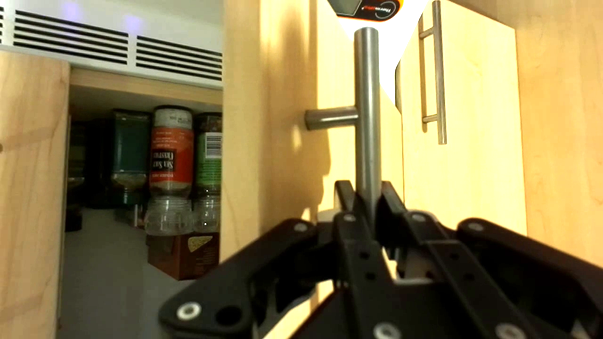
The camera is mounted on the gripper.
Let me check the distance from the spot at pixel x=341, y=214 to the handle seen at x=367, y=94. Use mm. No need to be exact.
63 millimetres
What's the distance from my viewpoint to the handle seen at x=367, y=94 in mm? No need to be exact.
162 millimetres
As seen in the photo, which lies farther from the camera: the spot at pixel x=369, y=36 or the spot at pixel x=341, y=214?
The spot at pixel x=369, y=36
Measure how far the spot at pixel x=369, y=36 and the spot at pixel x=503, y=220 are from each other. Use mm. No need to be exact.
542 millimetres
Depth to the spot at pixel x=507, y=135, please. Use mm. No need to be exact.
612 millimetres
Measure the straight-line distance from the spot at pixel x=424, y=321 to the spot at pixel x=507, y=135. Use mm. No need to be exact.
634 millimetres
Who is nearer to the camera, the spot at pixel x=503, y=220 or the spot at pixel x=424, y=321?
The spot at pixel x=424, y=321
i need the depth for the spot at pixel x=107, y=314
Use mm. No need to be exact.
529 millimetres
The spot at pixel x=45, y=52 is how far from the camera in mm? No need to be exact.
289 millimetres
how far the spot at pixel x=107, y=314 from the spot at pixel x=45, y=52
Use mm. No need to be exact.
409 millimetres
